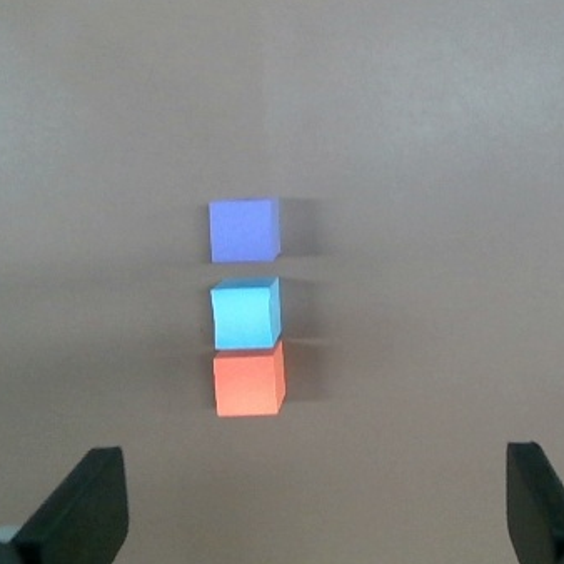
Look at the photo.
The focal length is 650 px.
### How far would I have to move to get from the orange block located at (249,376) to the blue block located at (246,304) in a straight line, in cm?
approx. 7.3 centimeters

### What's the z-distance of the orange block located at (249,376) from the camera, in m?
approx. 0.651 meters

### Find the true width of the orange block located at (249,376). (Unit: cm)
approx. 6.9 centimeters

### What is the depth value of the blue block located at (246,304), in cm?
approx. 65.0 centimeters

